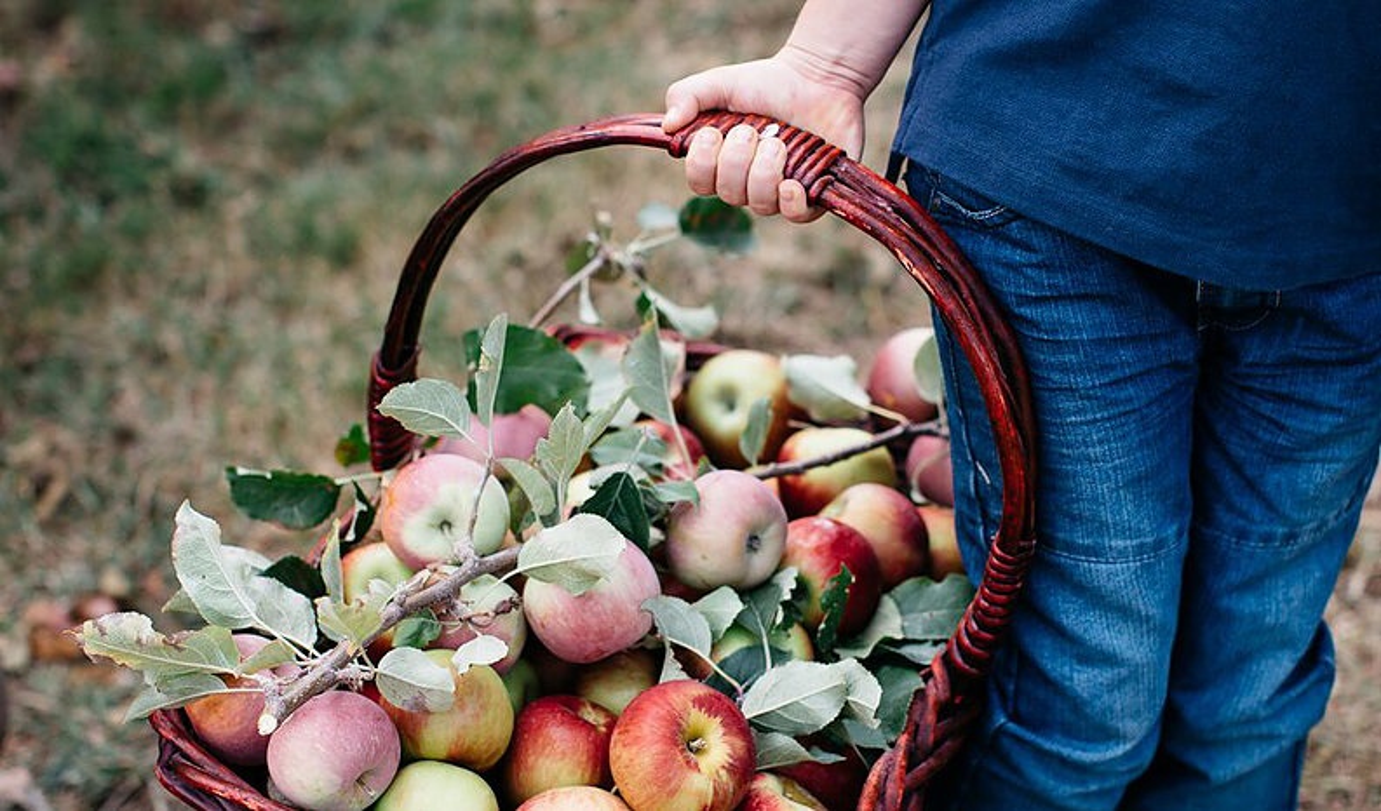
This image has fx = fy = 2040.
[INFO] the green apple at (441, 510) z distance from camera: 1.137 meters
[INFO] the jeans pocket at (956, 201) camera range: 1.065 meters
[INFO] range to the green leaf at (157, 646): 1.000 meters
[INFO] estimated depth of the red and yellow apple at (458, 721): 1.058 meters
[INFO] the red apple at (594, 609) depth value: 1.087 meters
